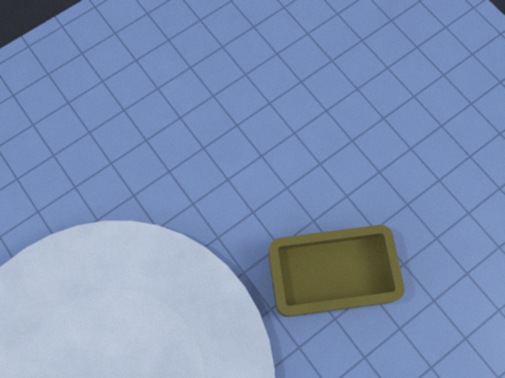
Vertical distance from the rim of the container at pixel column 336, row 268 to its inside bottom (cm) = 1.5
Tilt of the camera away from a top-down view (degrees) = 17
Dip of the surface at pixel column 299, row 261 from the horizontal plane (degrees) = 0
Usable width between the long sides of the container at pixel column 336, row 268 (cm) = 4.5
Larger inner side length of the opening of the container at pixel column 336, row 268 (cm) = 8.2
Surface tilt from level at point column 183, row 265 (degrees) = 10
